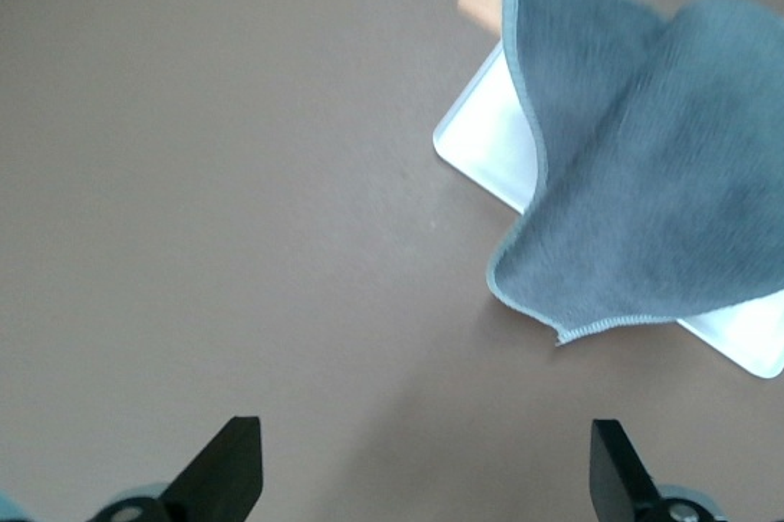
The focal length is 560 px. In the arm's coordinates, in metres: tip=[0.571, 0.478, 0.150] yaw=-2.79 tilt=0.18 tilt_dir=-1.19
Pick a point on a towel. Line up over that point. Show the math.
Towel: pixel (721, 144)
Where the gripper would land: (448, 354)
Gap right in the picture ≈ 0.102 m
Gap up in the picture ≈ 0.089 m
Picture right, in the arm's axes = (cos(yaw), sin(yaw)) = (cos(-2.79), sin(-2.79)) = (-0.939, -0.344)
Picture up, in the arm's axes = (-sin(yaw), cos(yaw)) = (0.344, -0.939)
Move = gap right * picture right + gap up * picture up = 0.102 * (-0.939, -0.344) + 0.089 * (0.344, -0.939) = (-0.065, -0.119) m
New position = tip + move = (0.571, 0.478) + (-0.065, -0.119) = (0.506, 0.359) m
Length of the move = sqrt((-0.065)^2 + (-0.119)^2) = 0.136 m
Already lined up (within 0.02 m)? 0.136 >= 0.02, so no
